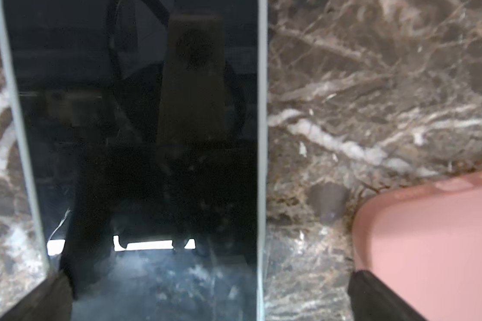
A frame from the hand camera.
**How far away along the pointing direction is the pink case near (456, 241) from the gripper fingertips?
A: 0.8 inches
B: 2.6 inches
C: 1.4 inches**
A

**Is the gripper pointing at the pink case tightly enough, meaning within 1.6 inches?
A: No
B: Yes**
A

